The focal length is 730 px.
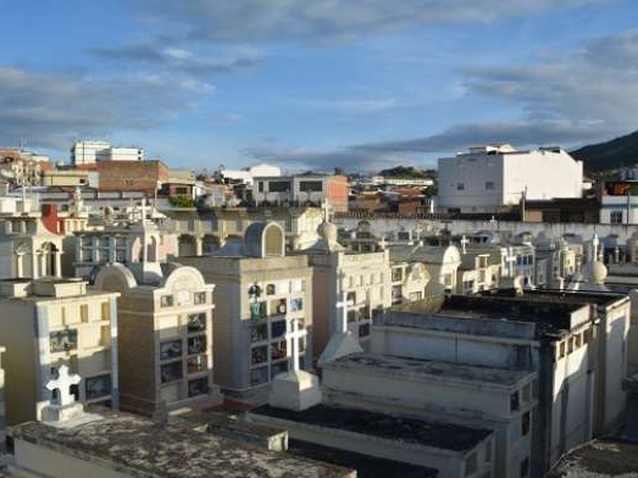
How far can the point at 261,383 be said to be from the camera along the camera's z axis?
30054 mm

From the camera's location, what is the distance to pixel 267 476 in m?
11.8

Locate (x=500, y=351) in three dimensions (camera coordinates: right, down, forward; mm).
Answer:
(5538, 3437, 21949)

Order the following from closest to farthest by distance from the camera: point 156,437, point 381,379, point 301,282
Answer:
point 156,437, point 381,379, point 301,282

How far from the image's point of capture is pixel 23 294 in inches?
932

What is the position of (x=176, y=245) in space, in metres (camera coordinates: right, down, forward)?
(-8.12, 0.38, 41.63)

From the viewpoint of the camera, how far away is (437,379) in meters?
20.0

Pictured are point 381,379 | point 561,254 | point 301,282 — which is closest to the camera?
point 381,379

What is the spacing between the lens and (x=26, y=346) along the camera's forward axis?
888 inches

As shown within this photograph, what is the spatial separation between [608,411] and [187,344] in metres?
16.0

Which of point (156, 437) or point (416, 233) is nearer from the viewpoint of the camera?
point (156, 437)

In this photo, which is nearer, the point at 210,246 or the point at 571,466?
the point at 571,466

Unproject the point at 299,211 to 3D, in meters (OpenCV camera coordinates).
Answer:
(-1.33, -1.88, 49.85)

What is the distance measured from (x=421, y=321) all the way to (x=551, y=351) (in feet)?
14.0

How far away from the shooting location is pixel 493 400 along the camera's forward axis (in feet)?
63.7

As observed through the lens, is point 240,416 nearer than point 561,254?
Yes

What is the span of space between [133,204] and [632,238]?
4418 centimetres

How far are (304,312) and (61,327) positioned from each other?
39.7ft

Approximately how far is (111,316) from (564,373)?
48.1 ft

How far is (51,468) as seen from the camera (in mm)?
13745

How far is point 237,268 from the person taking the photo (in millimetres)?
28980

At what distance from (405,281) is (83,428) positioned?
28.3m

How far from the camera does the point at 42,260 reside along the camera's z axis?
32568mm
